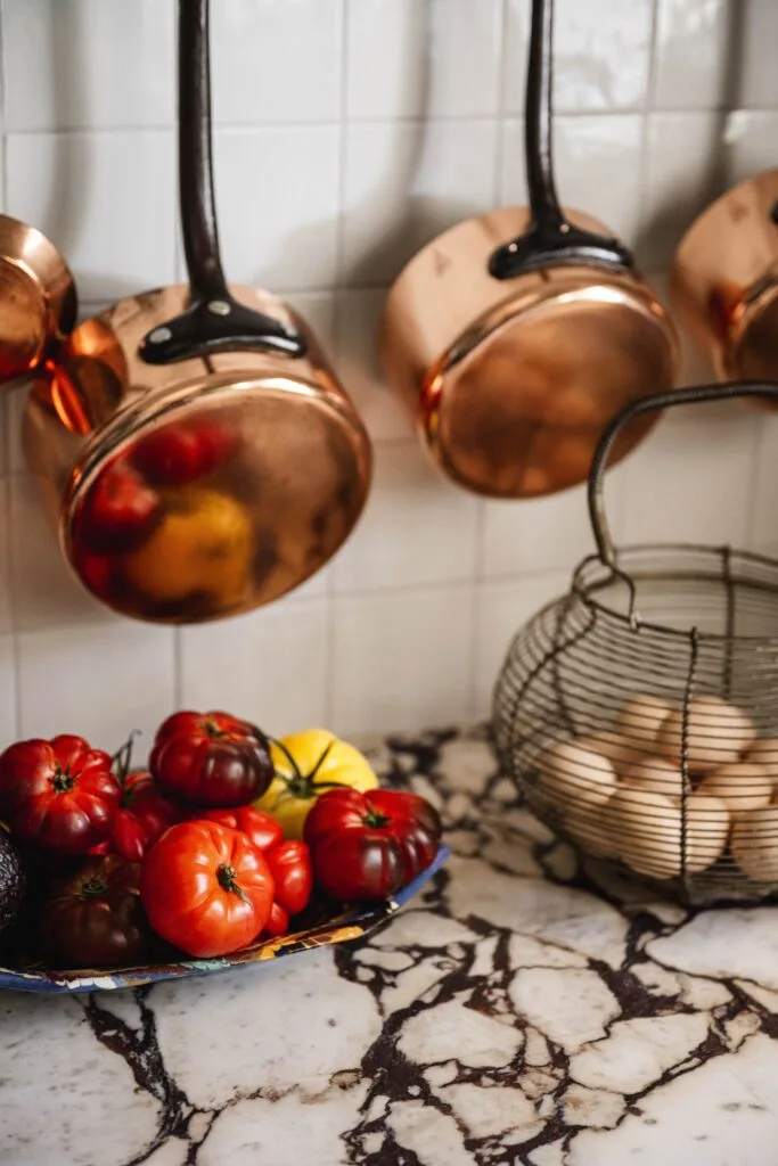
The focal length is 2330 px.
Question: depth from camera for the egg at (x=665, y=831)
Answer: It's about 1.25 meters away.

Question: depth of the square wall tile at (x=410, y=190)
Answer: The camera is 1.34 meters from the square wall tile at (x=410, y=190).

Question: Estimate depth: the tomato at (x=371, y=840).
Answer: Close to 1.22 meters.

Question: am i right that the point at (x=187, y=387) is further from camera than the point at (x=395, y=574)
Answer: no

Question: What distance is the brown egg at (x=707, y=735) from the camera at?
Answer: Roughly 1.27 meters from the viewpoint.

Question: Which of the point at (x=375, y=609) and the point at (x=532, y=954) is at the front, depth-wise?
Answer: Pretty sure it's the point at (x=532, y=954).

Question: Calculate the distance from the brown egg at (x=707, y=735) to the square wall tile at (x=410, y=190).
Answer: I get 0.36 meters.

